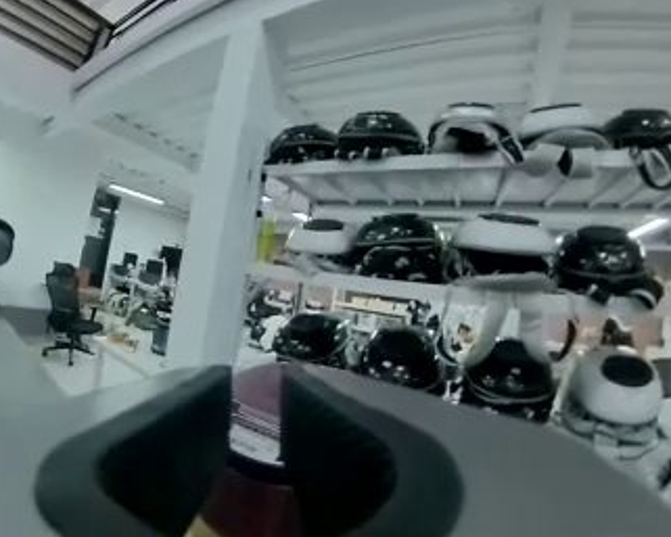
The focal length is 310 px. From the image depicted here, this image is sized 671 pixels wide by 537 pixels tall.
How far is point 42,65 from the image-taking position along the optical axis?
179.5cm

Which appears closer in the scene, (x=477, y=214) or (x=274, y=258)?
(x=274, y=258)

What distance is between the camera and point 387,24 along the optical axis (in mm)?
1518

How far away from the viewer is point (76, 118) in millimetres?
2251

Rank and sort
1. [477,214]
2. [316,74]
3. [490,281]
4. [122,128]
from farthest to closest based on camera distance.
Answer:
[122,128]
[316,74]
[477,214]
[490,281]

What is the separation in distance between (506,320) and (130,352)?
1950 millimetres

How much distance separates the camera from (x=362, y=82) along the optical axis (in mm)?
2114

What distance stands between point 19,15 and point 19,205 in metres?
2.29

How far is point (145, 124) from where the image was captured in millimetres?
2865

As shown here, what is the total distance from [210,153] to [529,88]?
87.52 inches

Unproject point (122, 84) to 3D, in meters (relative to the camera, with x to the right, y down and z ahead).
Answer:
(-1.558, -1.354, 1.733)

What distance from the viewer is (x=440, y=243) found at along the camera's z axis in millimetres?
1156

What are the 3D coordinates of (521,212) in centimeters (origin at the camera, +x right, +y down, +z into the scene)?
(87.3, -23.1, 141.8)

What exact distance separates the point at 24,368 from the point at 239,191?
8.162 ft

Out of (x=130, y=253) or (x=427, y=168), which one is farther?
(x=130, y=253)

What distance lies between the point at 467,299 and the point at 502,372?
27.3 cm

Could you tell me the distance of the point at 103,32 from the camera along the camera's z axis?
2218 millimetres

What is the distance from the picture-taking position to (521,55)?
1.64 meters

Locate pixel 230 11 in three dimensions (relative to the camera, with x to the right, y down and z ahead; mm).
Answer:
(-518, -1413, 1313)

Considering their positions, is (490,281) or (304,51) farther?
(304,51)

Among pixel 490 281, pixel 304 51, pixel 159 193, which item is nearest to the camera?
pixel 490 281

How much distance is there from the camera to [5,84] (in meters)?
1.61

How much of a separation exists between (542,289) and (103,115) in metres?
3.53
